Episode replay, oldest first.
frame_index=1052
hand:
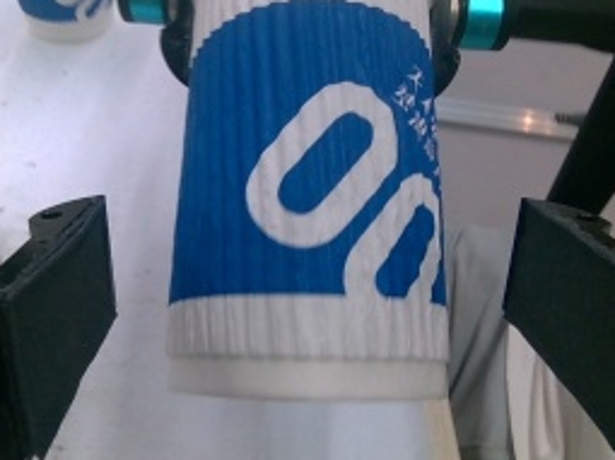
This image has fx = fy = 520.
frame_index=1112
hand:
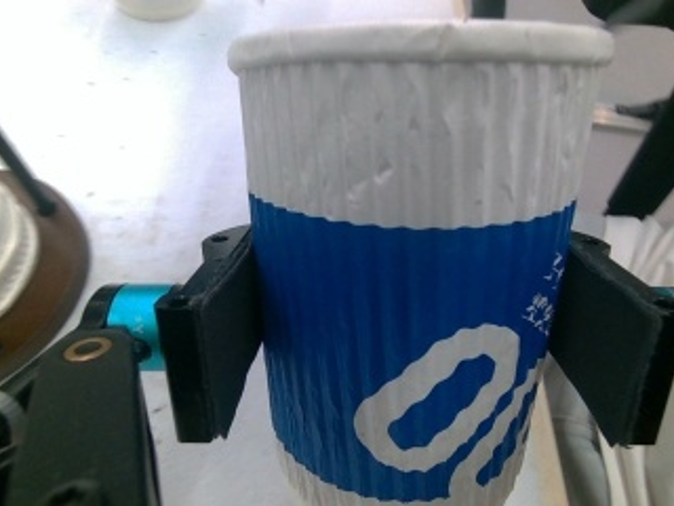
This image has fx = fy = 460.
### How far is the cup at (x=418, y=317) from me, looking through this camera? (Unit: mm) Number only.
68

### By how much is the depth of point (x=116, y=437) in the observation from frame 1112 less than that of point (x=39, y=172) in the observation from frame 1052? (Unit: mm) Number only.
212

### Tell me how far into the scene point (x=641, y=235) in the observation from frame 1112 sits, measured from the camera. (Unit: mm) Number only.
314

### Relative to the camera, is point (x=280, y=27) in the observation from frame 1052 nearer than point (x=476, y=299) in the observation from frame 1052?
Yes

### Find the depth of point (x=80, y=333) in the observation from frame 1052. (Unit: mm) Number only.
86

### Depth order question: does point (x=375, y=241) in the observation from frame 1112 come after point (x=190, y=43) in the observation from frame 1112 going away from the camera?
No

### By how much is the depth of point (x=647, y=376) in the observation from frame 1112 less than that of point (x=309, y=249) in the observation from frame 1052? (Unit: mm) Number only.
25

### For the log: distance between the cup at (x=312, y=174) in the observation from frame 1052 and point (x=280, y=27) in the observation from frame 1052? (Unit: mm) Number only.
29

